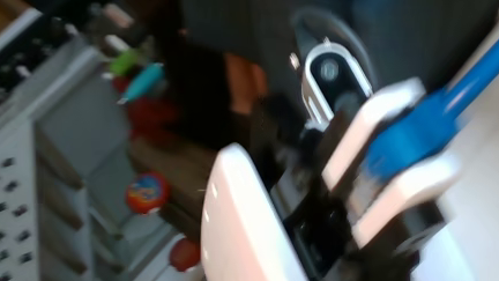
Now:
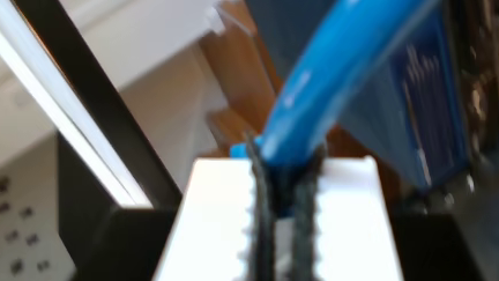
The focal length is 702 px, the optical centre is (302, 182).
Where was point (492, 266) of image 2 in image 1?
out of view
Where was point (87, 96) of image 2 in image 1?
out of view
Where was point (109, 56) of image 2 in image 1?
out of view
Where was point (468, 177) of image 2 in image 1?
out of view
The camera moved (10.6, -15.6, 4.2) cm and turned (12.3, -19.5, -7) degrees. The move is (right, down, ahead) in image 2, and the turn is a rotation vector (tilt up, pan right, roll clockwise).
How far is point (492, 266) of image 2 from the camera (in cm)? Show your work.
In image 1: out of view, so can't triangulate
Estimated depth ≈ 102.1 cm
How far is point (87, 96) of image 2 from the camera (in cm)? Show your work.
In image 1: out of view, so can't triangulate
Estimated depth ≈ 32.0 cm
